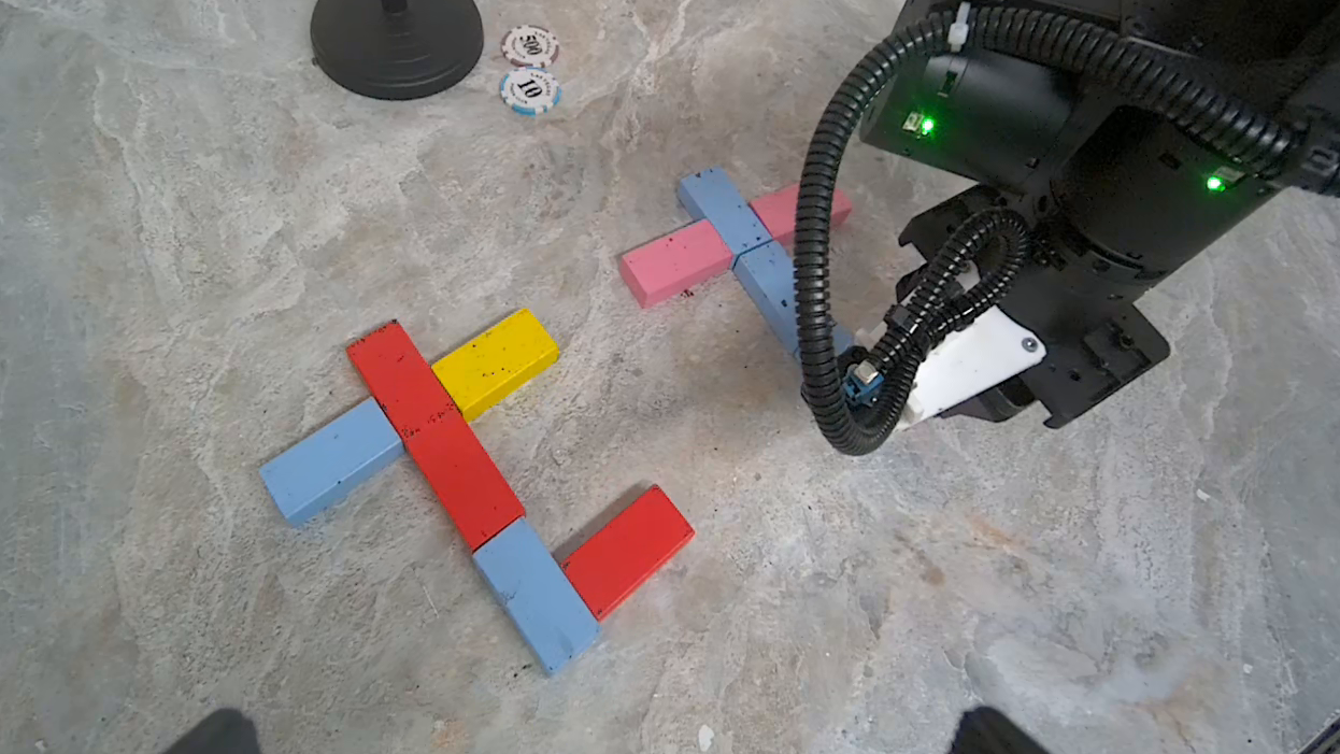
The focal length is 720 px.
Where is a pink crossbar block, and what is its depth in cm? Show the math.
Location: (675, 261)
Edges: (628, 284), (723, 240)
Size in the image = √((723 - 628)² + (284 - 240)²) = 105 px
Physical size ≈ 6.3 cm
Depth = focal length × physical size / size in the image = 720 × 6.3 / 105 = 43.2 cm
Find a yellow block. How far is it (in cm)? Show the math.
Location: (511, 352)
Edges: (450, 394), (545, 329)
Size in the image = √((545 - 450)² + (394 - 329)²) = 115 px
Physical size ≈ 5.8 cm
Depth = focal length × physical size / size in the image = 720 × 5.8 / 115 = 36.3 cm
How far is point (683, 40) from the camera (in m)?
0.53
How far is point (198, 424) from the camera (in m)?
0.36
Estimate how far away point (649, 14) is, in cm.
53.9
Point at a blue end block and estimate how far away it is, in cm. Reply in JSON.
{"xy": [554, 621], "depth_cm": 31.5}
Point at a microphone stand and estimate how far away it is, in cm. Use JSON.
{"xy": [396, 29], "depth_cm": 48.0}
